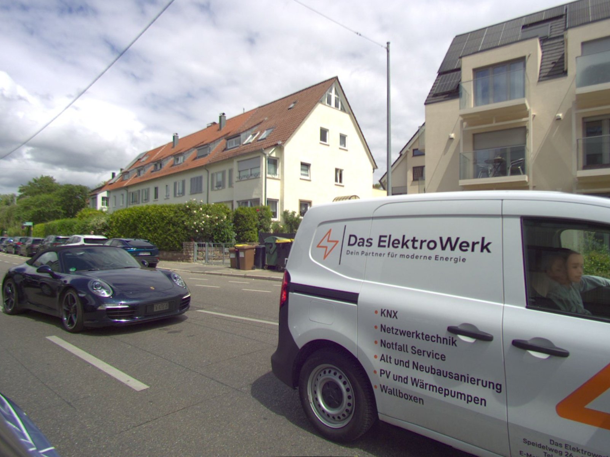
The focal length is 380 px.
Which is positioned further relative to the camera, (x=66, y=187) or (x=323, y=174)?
(x=66, y=187)

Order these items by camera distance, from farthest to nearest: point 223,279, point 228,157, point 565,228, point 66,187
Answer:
point 66,187 > point 228,157 > point 223,279 > point 565,228

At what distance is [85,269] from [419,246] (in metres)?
7.26

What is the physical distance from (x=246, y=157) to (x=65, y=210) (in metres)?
34.1

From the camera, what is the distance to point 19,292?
6.99 meters

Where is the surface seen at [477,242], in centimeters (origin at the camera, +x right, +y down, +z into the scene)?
(102, 8, 221)

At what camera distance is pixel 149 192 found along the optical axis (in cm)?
4367

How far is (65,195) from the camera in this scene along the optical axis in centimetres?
4909

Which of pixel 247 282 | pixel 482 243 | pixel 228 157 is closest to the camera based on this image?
pixel 482 243

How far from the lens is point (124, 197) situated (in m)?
49.0

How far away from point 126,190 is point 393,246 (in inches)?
2036

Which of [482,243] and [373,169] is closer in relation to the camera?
[482,243]

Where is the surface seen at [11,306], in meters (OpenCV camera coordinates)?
(-5.39, 1.39, 7.17)

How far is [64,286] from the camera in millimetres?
6068

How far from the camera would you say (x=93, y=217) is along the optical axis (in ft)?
102

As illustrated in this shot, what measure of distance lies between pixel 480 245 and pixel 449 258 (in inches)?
7.6

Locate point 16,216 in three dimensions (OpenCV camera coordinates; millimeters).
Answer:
(-34531, -1404, 46669)

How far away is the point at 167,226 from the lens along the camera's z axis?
73.4ft

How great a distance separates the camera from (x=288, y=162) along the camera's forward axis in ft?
89.1

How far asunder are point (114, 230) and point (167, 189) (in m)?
14.1

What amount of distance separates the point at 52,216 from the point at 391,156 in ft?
160

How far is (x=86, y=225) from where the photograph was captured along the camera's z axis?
30641 millimetres
